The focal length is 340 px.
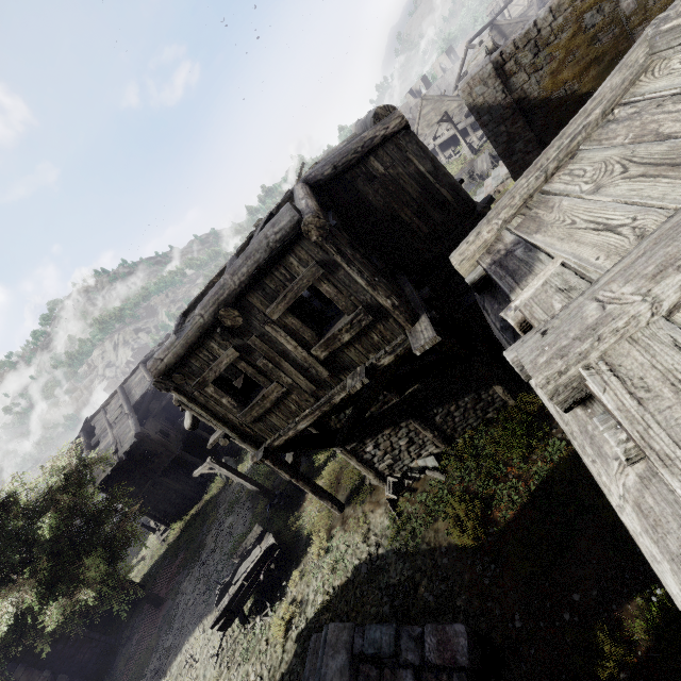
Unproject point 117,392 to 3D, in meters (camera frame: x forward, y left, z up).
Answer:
(27.44, 17.96, -4.16)

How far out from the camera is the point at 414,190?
24.1ft

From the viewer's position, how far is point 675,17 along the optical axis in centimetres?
256

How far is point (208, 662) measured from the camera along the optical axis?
1257 centimetres

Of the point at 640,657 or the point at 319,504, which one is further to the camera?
the point at 319,504

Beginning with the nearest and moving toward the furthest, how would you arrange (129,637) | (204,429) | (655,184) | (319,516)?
(655,184), (319,516), (129,637), (204,429)

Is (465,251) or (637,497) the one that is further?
(465,251)

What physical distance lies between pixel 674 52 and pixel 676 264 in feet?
7.80

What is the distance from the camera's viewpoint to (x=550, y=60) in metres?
11.8

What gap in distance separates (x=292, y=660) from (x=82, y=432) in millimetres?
26044

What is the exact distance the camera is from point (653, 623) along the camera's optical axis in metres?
4.66

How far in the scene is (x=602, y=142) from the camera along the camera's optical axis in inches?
112

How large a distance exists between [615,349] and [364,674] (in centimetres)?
810

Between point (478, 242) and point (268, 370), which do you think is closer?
point (478, 242)

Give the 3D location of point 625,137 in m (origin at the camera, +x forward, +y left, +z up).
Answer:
(2.60, -2.18, 1.55)

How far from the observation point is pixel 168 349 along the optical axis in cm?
667

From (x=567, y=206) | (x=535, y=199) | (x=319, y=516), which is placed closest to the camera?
(x=567, y=206)

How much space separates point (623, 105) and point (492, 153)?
3149cm

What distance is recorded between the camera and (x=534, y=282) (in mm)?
2523

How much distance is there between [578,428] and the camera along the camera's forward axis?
6.30 ft

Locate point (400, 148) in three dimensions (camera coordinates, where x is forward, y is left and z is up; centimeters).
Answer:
(703, -124, 397)

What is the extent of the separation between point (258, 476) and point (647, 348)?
2165cm

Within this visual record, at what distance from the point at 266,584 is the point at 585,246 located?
1523cm
